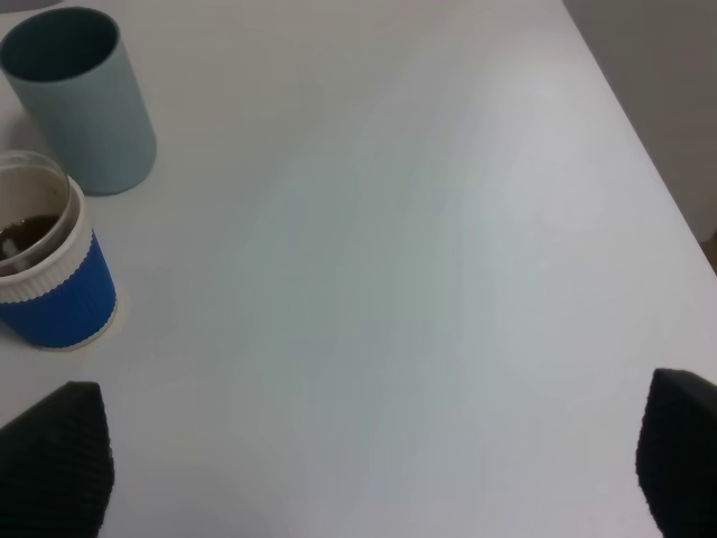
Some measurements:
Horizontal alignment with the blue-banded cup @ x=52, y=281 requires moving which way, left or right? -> Looks like left.
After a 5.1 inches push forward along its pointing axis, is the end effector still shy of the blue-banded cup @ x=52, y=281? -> Yes.
